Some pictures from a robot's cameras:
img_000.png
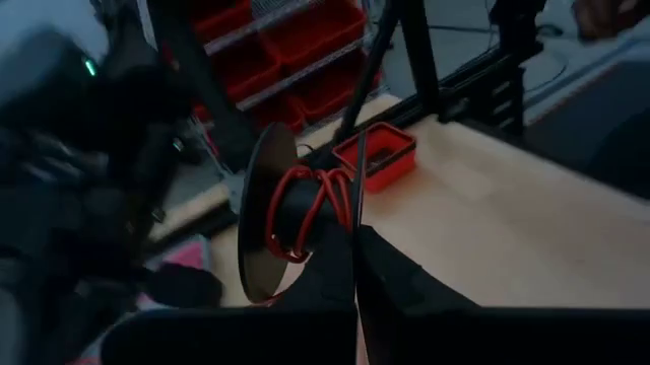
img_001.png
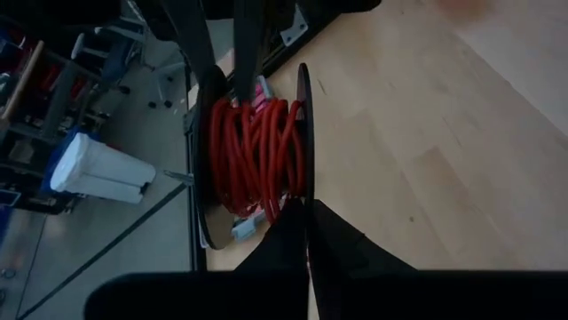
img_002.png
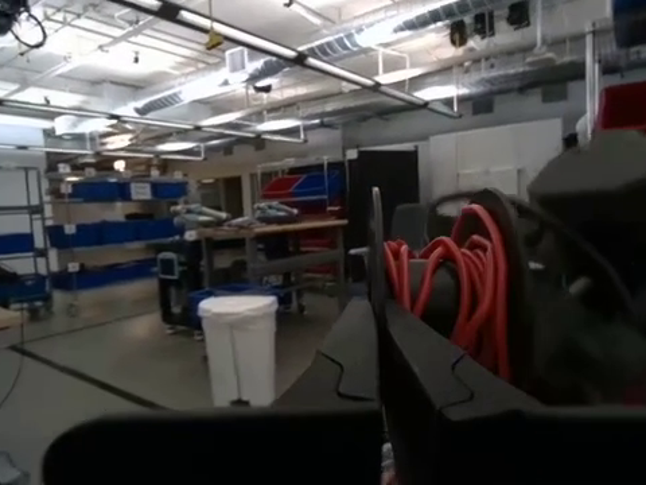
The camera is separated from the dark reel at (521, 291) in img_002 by 0.11 meters.
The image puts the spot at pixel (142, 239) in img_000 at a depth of 0.23 meters.
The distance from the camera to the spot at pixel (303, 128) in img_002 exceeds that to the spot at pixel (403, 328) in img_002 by 5.91 meters.
